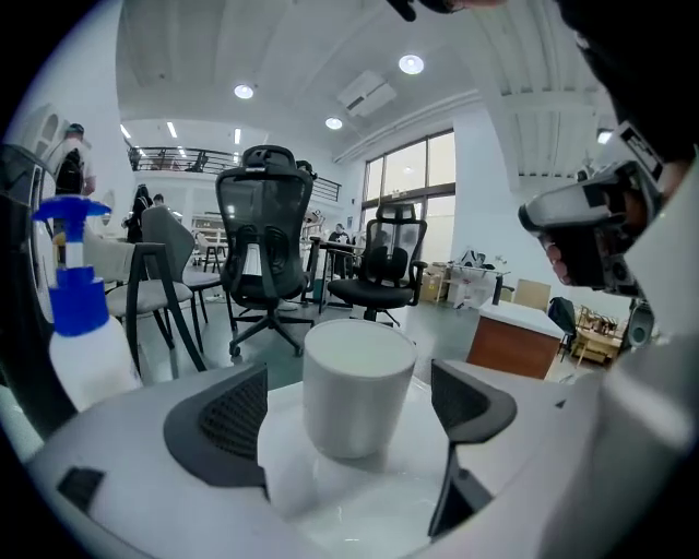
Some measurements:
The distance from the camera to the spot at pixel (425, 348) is 116.7 centimeters.
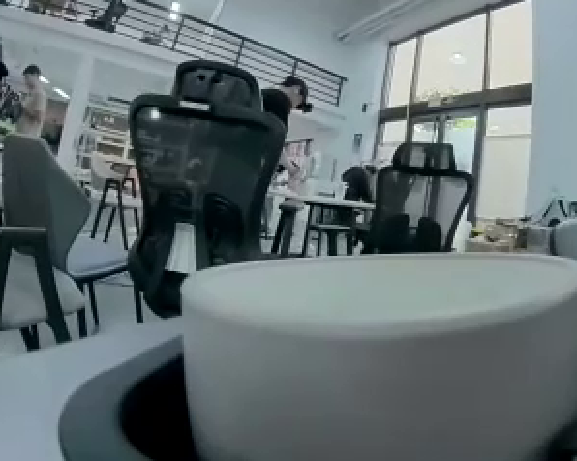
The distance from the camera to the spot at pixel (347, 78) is 595.7 centimeters.
